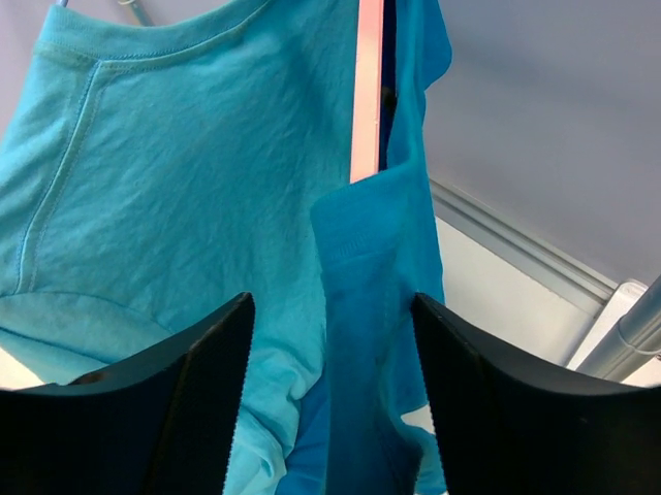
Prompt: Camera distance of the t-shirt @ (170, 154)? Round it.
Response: It's about 25cm away.

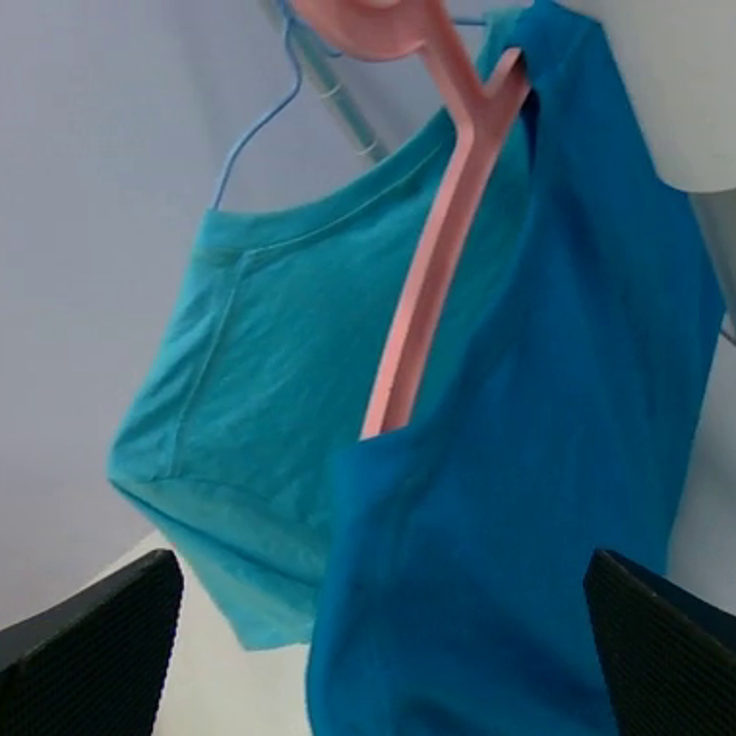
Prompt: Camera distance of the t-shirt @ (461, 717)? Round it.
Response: It's about 27cm away.

